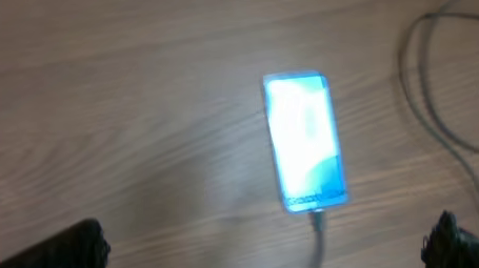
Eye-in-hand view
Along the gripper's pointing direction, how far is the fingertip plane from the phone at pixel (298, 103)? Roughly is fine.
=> 30 centimeters
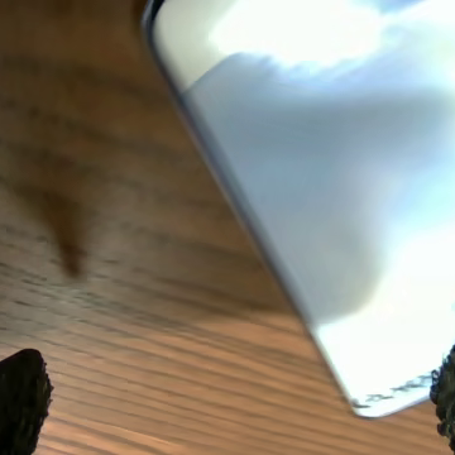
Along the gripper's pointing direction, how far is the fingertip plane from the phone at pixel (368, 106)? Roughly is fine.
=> 3 centimeters
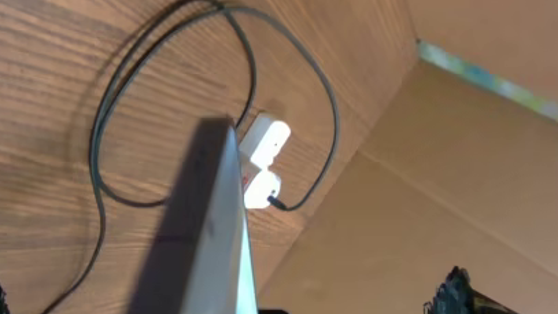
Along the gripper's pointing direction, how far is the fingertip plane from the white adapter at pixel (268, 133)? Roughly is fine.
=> 41 centimeters
